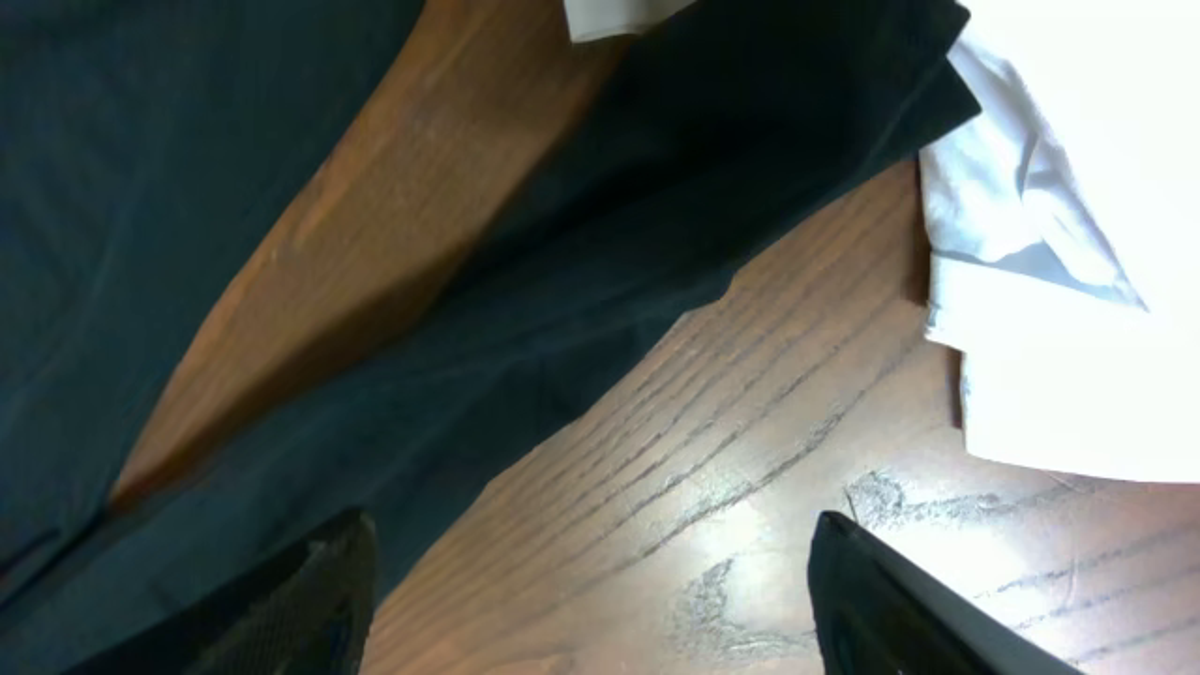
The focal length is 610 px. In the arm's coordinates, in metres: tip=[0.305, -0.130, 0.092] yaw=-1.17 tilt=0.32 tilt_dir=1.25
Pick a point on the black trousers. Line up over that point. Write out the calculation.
Black trousers: at (773, 96)
Where the gripper would land: (675, 375)
Error right in the picture ~ 0.024 m
Error up in the picture ~ 0.082 m
Picture right, in the arm's axes = (cos(yaw), sin(yaw)) = (cos(-1.17), sin(-1.17)) = (0.390, -0.921)
Picture up, in the arm's axes = (-sin(yaw), cos(yaw)) = (0.921, 0.390)
Move = error right * picture right + error up * picture up = 0.024 * (0.390, -0.921) + 0.082 * (0.921, 0.390) = (0.085, 0.010) m
Goal = tip + move = (0.305, -0.130) + (0.085, 0.010) = (0.390, -0.120) m
Distance to move = sqrt(0.085**2 + 0.010**2) = 0.086 m
Lined up already (within 0.02 m)? 0.086 >= 0.02, so no
